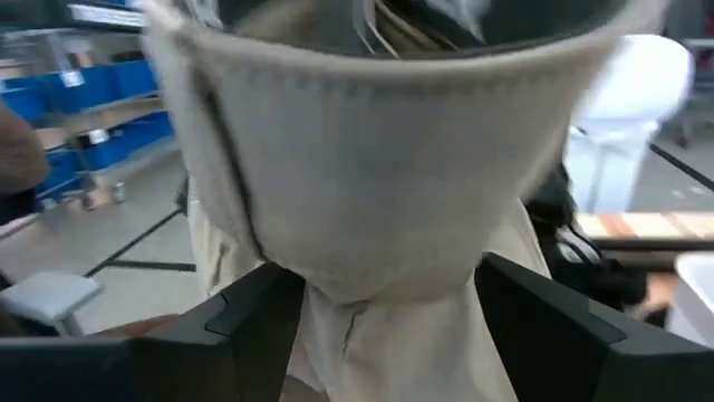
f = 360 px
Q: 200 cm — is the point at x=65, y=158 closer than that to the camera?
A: No.
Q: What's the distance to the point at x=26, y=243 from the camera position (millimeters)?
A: 2692 mm.
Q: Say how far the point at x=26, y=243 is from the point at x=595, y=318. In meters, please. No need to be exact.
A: 3.67 m.
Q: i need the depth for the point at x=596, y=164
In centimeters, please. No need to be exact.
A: 161 cm.
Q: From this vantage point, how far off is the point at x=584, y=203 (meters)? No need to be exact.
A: 1.70 m.
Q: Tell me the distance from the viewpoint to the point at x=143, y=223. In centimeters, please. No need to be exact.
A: 274 cm.
